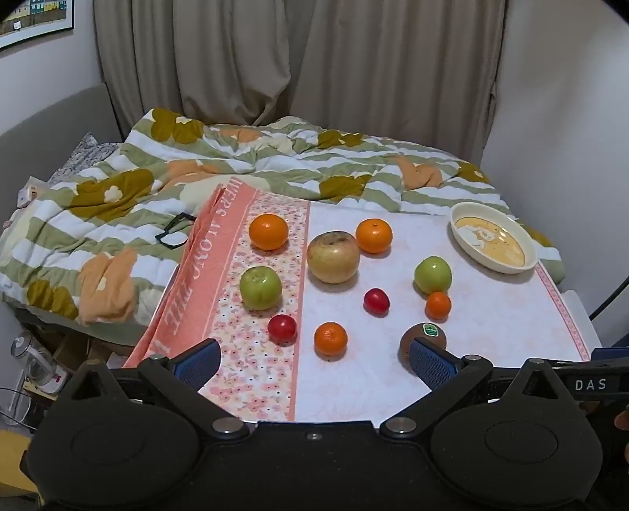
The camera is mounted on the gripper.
Query: Sweeping the gripper from the image's left edge toward its right edge, which object does it meet first, the small red tomato at (376, 300) or the tangerine at (267, 229)?
(1) the tangerine (2) the small red tomato
Result: 1
Query: If someone pokes the right side of the tangerine at (267, 229) from the camera's perspective, does it slide farther or closer with respect to the small red tomato at (376, 300)?
(1) closer (2) farther
Result: 2
